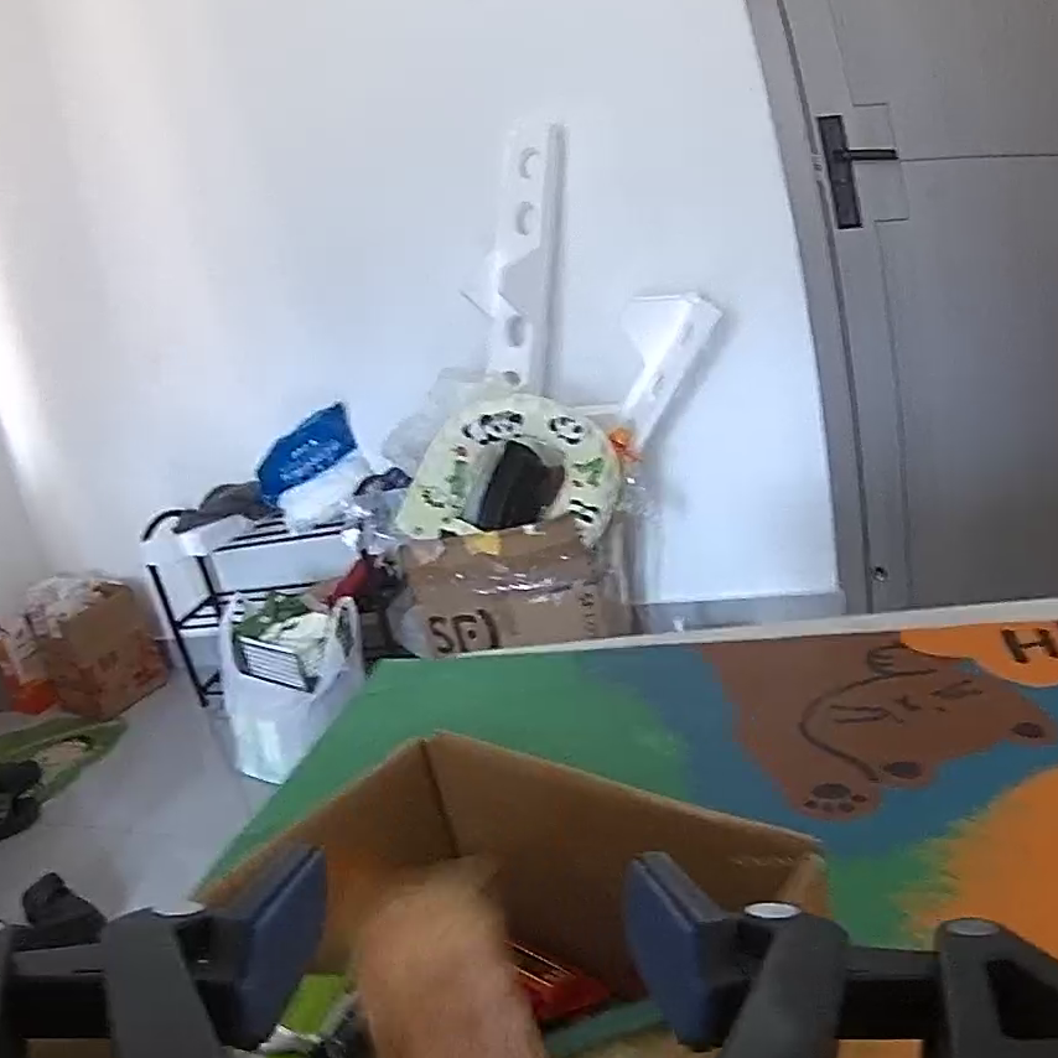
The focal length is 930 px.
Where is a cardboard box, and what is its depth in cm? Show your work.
Location: (509, 587)
Opposite edges: (416, 607), (616, 571)
Span in the image = √((616 - 416)² + (607 - 571)²) = 203 px
Actual span ≈ 40.4 cm
Distance from the camera = focal length × actual span / span in the image = 930 × 40.4 / 203 = 185.1 cm
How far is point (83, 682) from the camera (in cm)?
240.0
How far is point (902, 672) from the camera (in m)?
0.469
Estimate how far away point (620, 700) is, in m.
0.518
